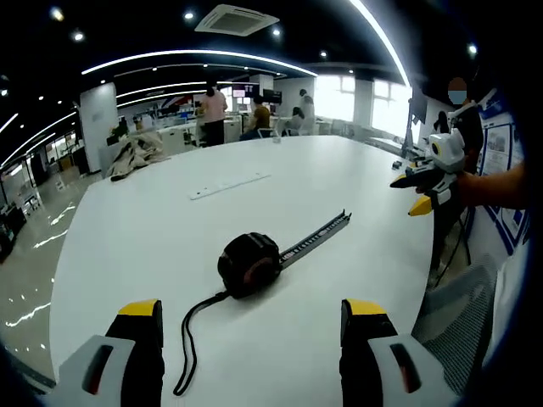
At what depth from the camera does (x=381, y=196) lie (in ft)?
1.758

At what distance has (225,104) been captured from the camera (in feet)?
8.591

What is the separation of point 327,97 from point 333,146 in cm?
515.9

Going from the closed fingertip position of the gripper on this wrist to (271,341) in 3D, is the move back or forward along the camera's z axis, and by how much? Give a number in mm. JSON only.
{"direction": "forward", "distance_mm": 73}

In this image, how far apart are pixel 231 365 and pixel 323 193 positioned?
0.496 meters

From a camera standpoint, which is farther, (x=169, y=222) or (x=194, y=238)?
(x=169, y=222)

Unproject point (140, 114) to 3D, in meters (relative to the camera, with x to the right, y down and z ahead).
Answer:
(-4.147, -3.449, 4.444)

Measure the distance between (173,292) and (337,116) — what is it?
610.8cm

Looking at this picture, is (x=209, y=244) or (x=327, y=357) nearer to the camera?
(x=327, y=357)

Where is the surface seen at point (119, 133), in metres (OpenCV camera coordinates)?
(-2.651, -1.512, 2.330)

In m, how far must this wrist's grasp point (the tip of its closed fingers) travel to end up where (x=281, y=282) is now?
0.162

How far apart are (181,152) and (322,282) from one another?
10.426 feet

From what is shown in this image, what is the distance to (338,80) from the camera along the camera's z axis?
164.46 inches

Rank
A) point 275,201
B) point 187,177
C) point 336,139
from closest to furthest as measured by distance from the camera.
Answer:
point 275,201
point 187,177
point 336,139

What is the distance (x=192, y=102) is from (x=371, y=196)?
661.4 centimetres

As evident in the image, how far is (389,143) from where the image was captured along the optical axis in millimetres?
2398

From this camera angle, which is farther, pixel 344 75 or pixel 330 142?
pixel 344 75

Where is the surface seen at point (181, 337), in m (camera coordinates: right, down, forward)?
(-0.107, 0.164, 0.181)

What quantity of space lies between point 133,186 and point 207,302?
59.9 centimetres

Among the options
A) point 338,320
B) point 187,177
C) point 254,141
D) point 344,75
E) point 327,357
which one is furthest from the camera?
point 344,75

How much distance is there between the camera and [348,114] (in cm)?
443.7

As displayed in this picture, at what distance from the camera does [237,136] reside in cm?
334.6

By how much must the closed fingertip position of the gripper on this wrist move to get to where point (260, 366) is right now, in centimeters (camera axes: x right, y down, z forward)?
(-0.4, 12.3, 4.3)

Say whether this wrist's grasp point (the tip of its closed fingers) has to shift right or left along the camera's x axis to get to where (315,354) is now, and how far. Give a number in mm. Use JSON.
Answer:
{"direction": "right", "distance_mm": 64}

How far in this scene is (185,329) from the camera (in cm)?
19.2

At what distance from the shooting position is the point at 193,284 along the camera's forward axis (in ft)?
0.846

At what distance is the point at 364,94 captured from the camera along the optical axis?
12.340 ft
